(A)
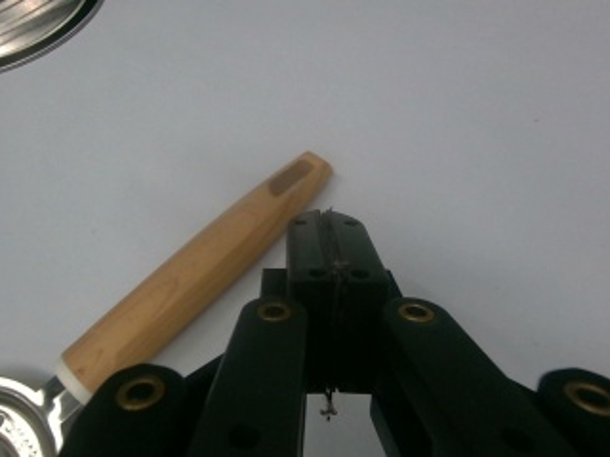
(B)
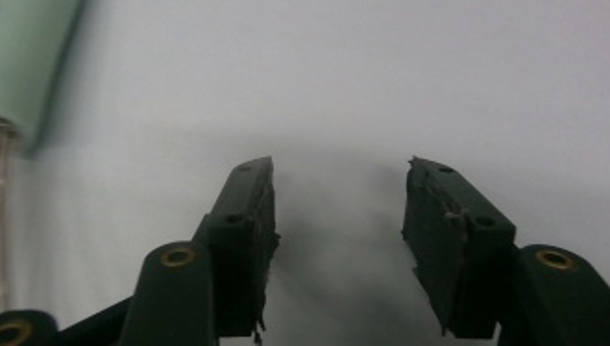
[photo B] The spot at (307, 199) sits 15 centimeters from the camera.
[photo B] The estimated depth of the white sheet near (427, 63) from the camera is 17 centimeters.
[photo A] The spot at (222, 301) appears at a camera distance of 15 centimeters.
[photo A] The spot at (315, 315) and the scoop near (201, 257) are 7 centimeters apart.
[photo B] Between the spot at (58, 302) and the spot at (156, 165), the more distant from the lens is the spot at (156, 165).
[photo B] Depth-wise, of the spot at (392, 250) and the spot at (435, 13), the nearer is the spot at (392, 250).
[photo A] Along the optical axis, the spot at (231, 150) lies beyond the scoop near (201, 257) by 5 centimeters.
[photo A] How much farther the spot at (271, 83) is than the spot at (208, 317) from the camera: 6 centimeters.
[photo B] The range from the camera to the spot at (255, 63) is 17 centimeters.
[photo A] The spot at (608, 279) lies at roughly 16 centimeters from the camera.
